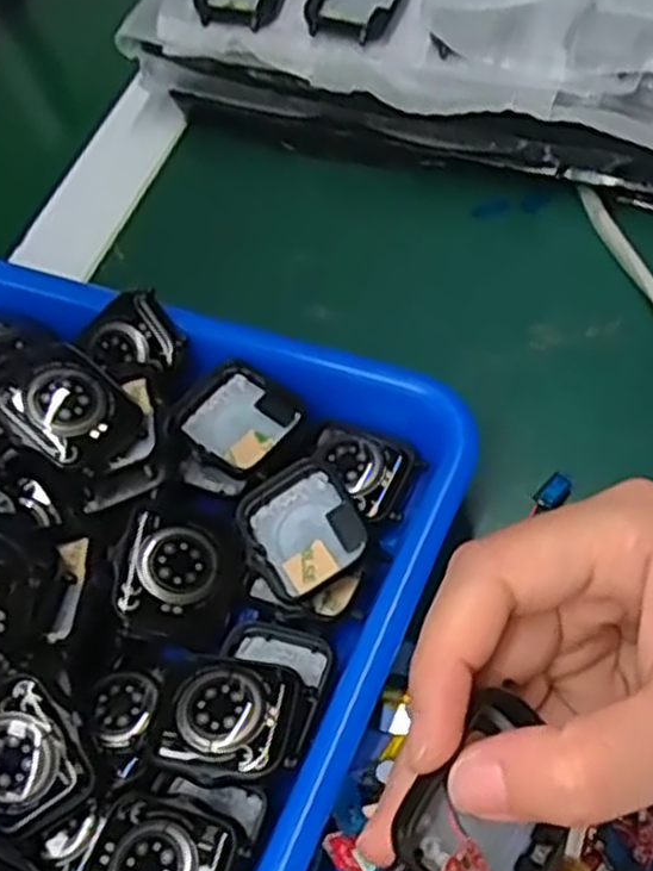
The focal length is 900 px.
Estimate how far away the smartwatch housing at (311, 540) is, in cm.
29.4
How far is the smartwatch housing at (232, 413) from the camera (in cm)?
31.5
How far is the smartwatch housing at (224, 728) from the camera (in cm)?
26.1
